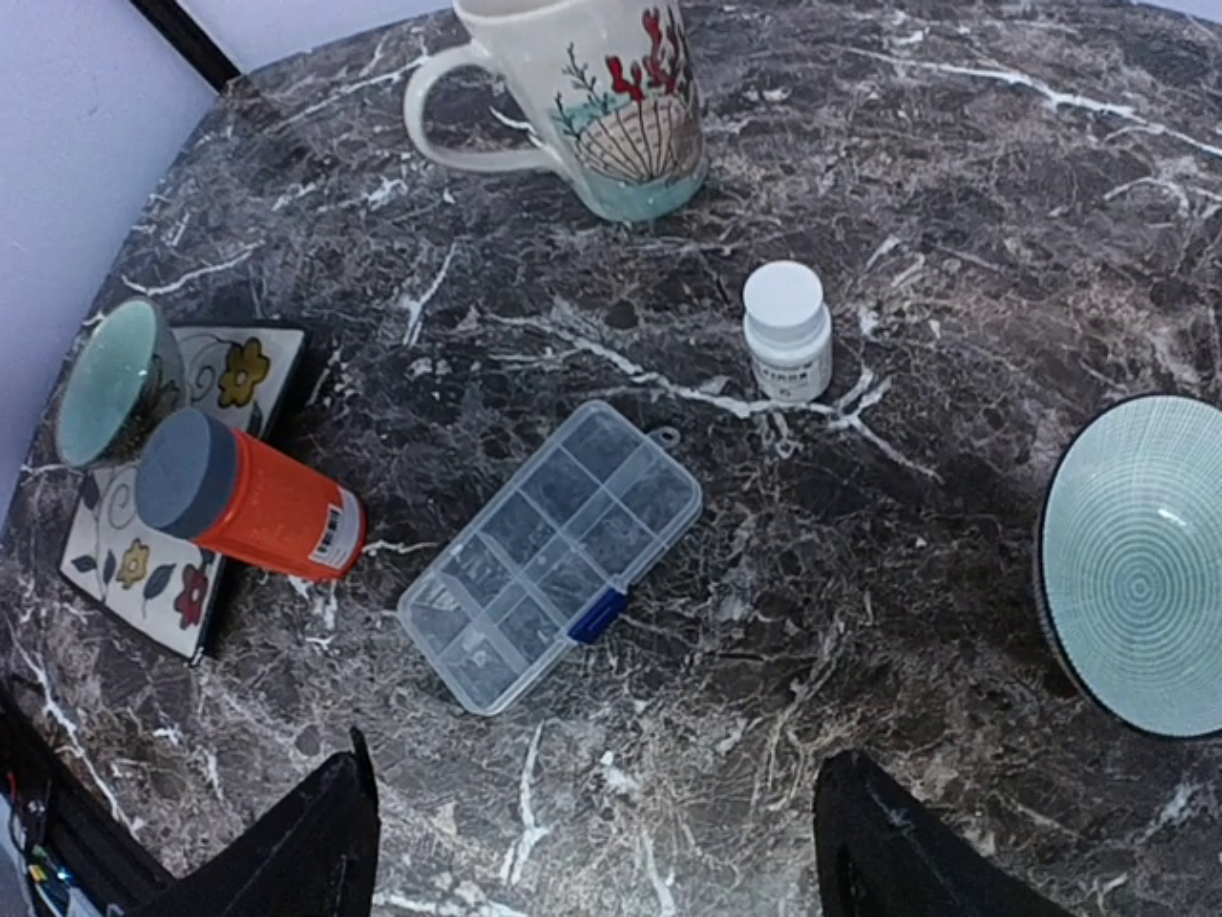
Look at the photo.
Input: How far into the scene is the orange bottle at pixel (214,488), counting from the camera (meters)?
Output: 0.219m.
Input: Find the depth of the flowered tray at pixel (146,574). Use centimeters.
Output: 34.5cm.
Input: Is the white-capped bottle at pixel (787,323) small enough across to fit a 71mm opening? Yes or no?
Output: Yes.
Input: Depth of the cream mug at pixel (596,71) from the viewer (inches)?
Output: 9.1in.
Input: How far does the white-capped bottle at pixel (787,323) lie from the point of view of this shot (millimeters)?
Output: 214mm.
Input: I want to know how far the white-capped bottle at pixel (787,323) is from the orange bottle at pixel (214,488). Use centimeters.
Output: 21.7cm.
